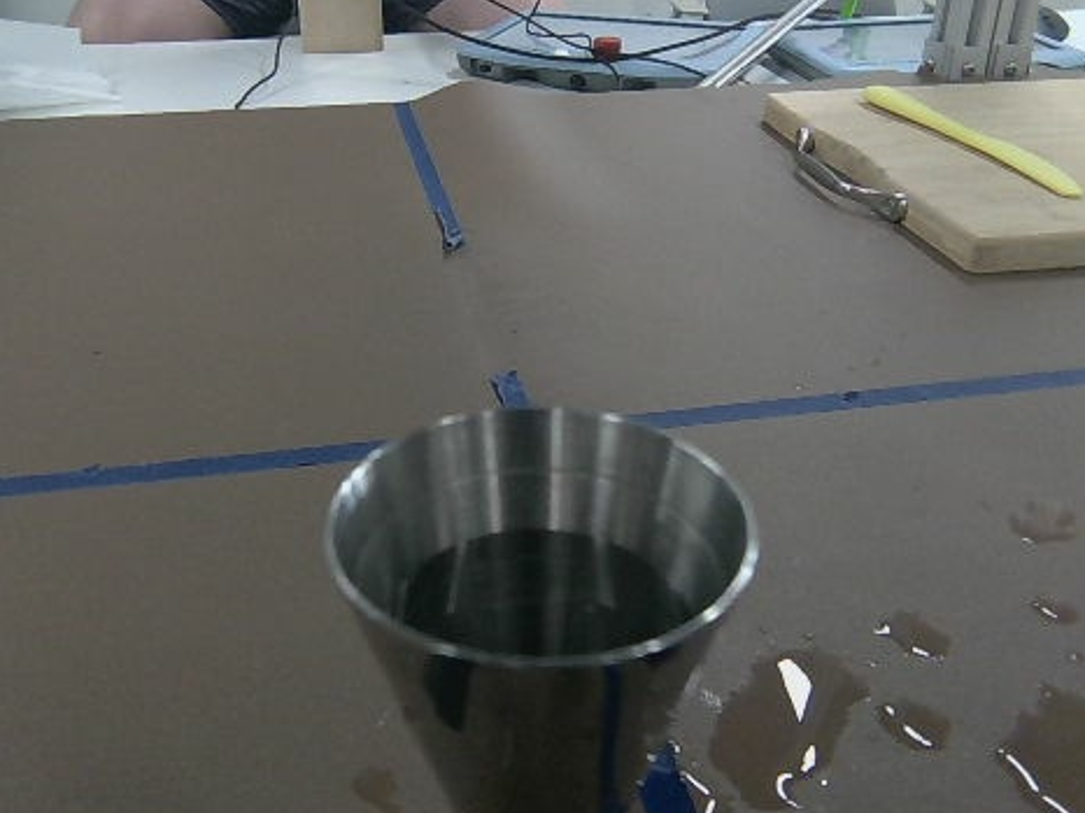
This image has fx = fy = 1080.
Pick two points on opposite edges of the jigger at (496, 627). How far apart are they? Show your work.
Real span ≈ 4.4 cm
Edge pixels: (326, 543), (668, 713)
Apparent span = √((668 - 326)² + (713 - 543)²) = 382 px
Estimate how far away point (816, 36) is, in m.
1.208
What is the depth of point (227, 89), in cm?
112.0
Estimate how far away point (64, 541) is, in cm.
30.5
